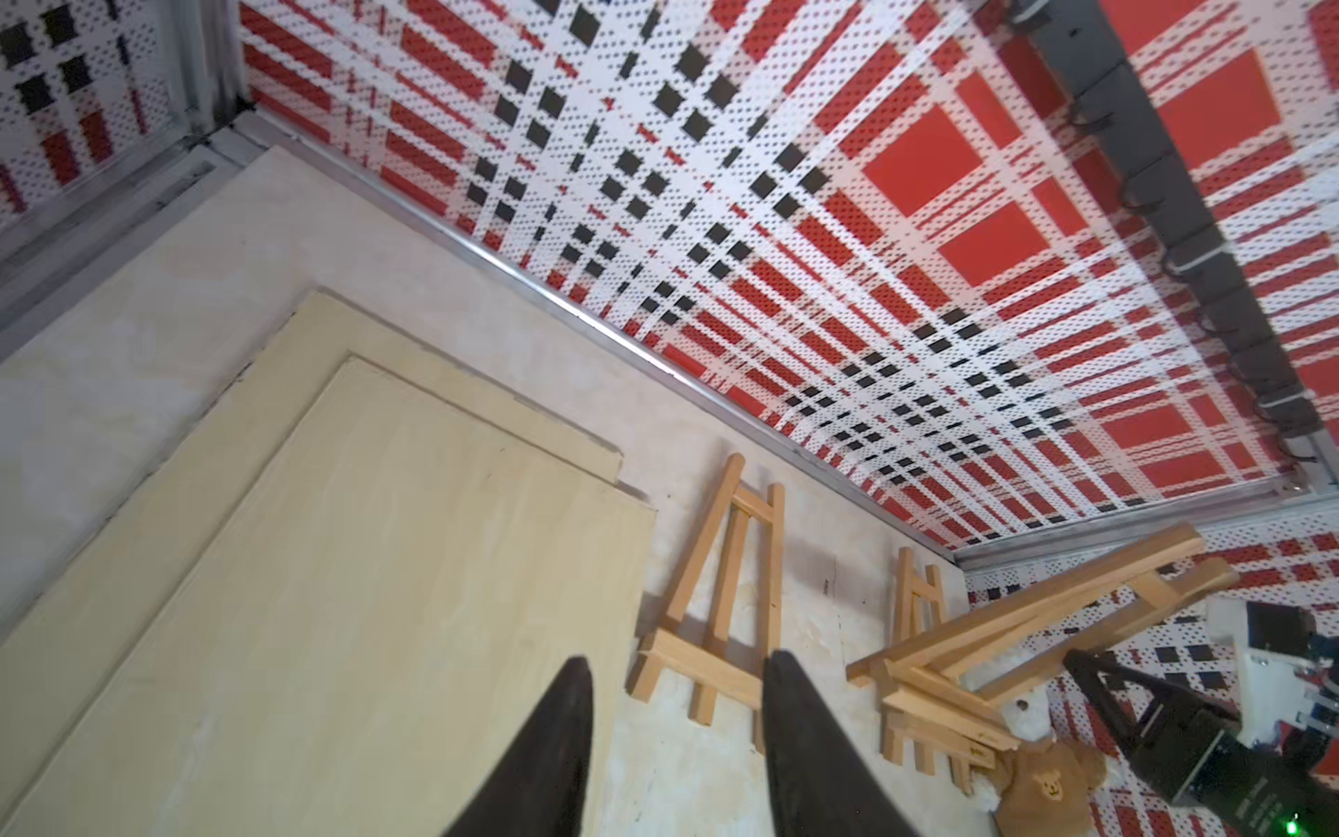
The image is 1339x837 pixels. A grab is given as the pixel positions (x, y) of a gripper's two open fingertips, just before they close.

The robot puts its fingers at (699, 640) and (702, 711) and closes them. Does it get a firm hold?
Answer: Yes

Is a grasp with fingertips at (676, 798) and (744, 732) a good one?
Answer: No

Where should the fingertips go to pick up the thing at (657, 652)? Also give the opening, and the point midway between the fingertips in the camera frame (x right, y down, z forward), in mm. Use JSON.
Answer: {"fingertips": [[672, 696], [704, 642]], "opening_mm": 59, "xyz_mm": [12, 228, 450]}

